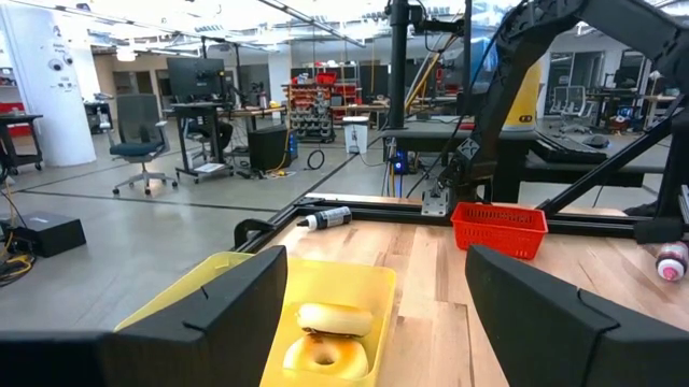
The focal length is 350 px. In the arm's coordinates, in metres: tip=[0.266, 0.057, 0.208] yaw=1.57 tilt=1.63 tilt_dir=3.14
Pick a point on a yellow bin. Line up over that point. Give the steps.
Yellow bin: at (331, 283)
Going straight down, the gripper lands: below the image
Offset right in the image ≈ -0.041 m
Offset up in the image ≈ 0.312 m
Image right, in the arm's axes = (cos(yaw), sin(yaw)) = (cos(1.57), sin(1.57)) = (0.001, 1.000)
Image up, in the arm's axes = (-sin(yaw), cos(yaw)) = (-1.000, 0.001)
Move = offset right × image right + offset up × image up = -0.041 × (0.001, 1.000) + 0.312 × (-1.000, 0.001) = (-0.312, -0.041) m
Goal = tip + move = (0.266, 0.057) + (-0.312, -0.041) = (-0.046, 0.016) m
Distance to move = √((-0.312)² + (-0.041)²) = 0.315 m
Lined up before the move (within 0.02 m)? 0.315 ≥ 0.02, so no
